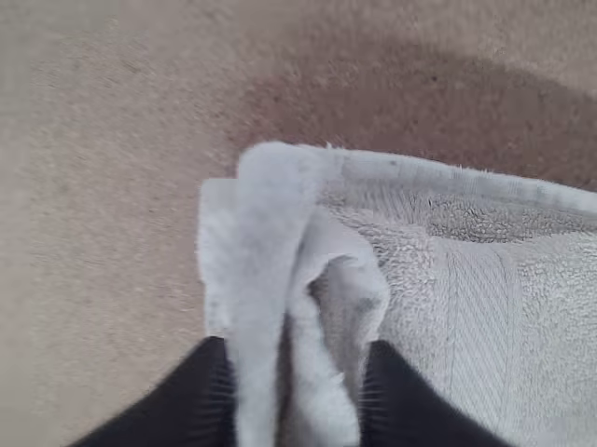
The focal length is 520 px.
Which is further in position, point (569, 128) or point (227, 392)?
point (569, 128)

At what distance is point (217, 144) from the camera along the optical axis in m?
0.169

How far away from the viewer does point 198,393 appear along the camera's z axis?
0.220 ft

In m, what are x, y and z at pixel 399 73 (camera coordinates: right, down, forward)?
(0.031, -0.053, 0.158)

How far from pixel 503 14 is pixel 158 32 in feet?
0.400

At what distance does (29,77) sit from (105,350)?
0.118 metres

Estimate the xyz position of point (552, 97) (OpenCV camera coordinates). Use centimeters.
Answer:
(8.7, -4.8, 15.4)

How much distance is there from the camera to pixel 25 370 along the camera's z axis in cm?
19.6

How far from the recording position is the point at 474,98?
0.516ft

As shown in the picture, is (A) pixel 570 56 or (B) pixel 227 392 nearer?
(B) pixel 227 392

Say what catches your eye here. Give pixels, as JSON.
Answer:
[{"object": "towel", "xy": [475, 307]}]

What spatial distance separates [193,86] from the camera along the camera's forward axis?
0.547 ft

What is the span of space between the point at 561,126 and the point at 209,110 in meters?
0.123

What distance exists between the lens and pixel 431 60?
15.6 cm

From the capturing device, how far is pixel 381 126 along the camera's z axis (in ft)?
0.533

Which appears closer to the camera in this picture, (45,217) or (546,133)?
(546,133)

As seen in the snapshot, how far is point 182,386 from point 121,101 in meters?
0.133

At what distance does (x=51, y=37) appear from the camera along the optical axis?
16.9cm
